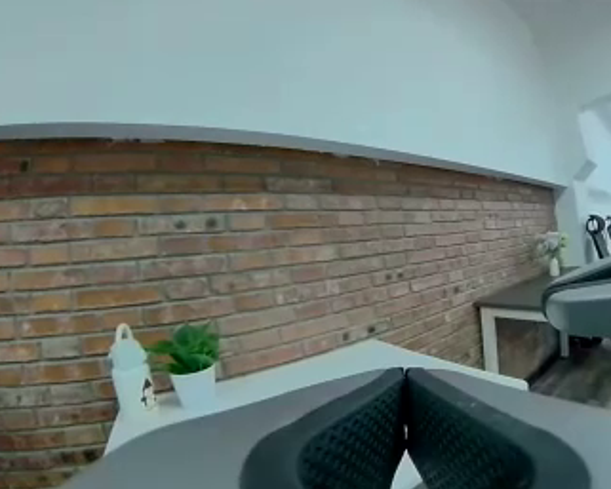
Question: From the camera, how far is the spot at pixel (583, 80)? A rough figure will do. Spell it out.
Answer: one hundred seventy centimetres

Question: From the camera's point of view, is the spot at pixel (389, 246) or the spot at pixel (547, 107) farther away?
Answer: the spot at pixel (547, 107)

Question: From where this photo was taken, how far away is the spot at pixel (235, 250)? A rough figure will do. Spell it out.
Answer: ninety-one centimetres

